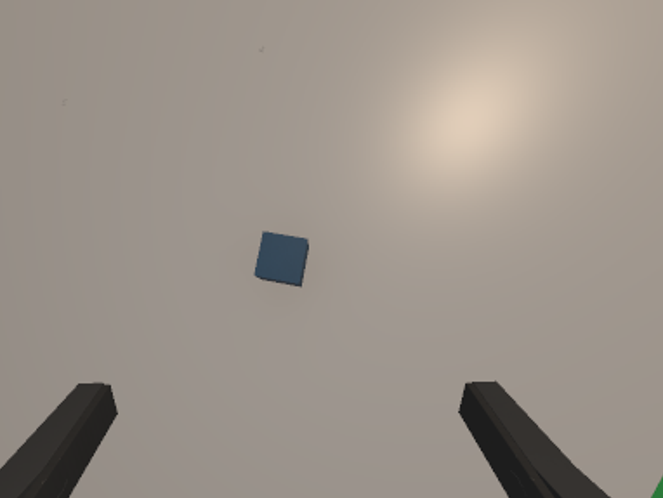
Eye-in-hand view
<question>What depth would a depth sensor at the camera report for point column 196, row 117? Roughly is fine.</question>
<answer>Around 16 cm</answer>
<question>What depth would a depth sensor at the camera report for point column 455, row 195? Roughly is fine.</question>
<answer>Around 16 cm</answer>
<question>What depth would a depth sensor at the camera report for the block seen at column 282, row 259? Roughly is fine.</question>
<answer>Around 13 cm</answer>
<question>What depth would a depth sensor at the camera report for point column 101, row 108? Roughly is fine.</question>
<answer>Around 16 cm</answer>
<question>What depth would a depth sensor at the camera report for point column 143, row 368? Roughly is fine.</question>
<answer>Around 14 cm</answer>
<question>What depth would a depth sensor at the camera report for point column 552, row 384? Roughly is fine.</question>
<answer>Around 15 cm</answer>
